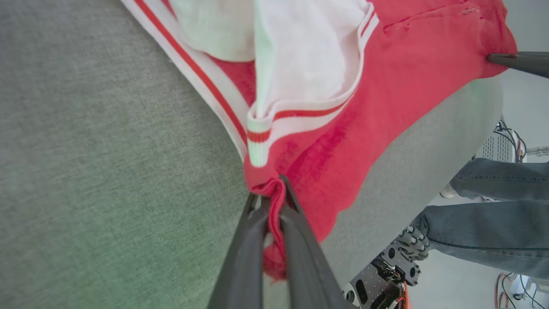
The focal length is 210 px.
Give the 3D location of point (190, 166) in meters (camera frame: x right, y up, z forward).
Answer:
(-0.045, -0.011, 0.116)

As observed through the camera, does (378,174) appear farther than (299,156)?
Yes

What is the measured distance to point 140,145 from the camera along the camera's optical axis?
4.24 inches

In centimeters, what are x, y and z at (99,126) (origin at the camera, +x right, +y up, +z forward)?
(-8.6, 1.0, 10.2)

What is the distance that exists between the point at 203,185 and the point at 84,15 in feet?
0.352

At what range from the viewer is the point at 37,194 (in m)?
0.091

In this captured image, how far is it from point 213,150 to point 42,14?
0.108 m

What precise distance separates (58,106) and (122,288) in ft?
0.309

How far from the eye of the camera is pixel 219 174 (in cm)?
12.2

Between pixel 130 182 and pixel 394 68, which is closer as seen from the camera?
pixel 130 182

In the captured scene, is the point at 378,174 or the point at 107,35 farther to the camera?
the point at 378,174

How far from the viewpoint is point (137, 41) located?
111mm

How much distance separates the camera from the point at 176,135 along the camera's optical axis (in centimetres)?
11.4

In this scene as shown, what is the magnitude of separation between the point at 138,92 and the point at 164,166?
41mm

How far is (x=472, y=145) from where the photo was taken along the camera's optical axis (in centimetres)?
25.5

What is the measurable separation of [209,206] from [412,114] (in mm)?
188

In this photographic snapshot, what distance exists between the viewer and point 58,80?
0.319 feet

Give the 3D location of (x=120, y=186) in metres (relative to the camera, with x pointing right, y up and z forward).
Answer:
(-0.076, -0.020, 0.103)

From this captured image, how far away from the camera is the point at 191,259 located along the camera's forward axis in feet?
0.378

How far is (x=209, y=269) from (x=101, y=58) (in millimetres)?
127

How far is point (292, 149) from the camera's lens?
0.431ft
